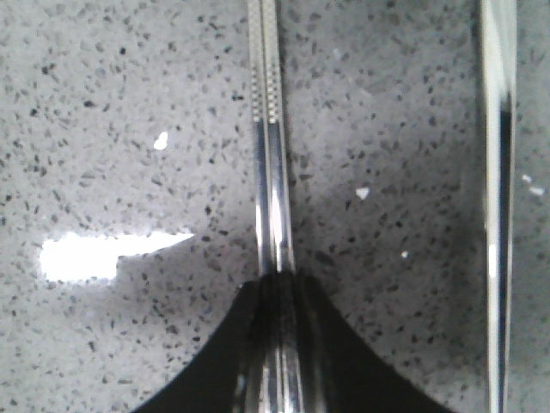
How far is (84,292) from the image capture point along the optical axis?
0.126 m

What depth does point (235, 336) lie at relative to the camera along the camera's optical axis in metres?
0.084

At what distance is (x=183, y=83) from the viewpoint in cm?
11.6

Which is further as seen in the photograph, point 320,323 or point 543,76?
point 543,76

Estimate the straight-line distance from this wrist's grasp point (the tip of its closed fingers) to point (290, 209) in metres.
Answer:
0.029

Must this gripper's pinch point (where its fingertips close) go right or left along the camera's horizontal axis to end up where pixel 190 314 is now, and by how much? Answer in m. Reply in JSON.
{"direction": "left", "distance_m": 0.027}

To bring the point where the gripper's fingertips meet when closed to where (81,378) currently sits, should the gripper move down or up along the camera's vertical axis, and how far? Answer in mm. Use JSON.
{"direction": "down", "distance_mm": 23}

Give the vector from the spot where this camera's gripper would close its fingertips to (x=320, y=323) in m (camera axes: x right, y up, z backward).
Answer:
(0.007, 0.006, 0.028)

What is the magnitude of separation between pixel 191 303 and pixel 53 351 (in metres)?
0.044

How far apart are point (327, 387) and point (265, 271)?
55 mm

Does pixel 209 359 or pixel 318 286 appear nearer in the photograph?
pixel 209 359

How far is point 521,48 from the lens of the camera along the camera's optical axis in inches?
4.49

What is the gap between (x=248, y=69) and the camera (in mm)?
115

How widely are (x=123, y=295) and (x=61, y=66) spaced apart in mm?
66

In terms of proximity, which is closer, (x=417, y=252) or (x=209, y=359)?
(x=209, y=359)

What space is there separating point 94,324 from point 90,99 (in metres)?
0.066

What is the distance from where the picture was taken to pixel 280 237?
121mm

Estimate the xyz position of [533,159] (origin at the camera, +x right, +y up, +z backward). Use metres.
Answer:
(0.072, 0.010, -0.118)

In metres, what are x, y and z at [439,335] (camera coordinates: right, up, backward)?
(0.049, -0.041, -0.126)

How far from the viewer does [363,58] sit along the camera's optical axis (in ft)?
0.377

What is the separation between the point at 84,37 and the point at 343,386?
10.7 cm

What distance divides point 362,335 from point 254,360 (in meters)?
0.059

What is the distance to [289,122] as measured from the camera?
11.8 centimetres

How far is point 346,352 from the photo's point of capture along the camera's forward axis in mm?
78

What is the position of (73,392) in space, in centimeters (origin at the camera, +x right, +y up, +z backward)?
(-6.1, -6.0, -13.0)
